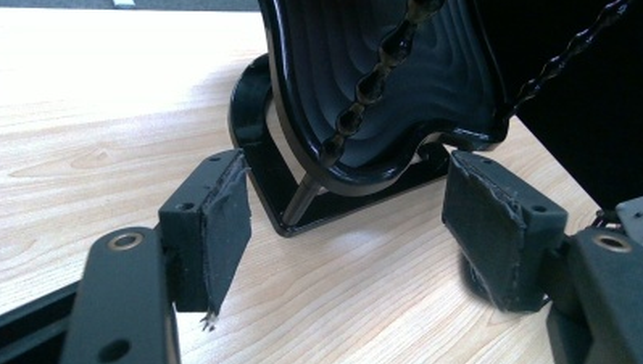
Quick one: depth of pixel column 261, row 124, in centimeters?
Somewhere near 37.9 cm.
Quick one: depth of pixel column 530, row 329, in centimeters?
Somewhere near 37.3 cm.
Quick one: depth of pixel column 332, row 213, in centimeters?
Somewhere near 35.1 cm.
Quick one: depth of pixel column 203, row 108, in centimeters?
Somewhere near 37.7 cm.
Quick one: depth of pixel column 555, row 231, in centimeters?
Somewhere near 7.7 cm.
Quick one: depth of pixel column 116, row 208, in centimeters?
Somewhere near 28.7 cm.
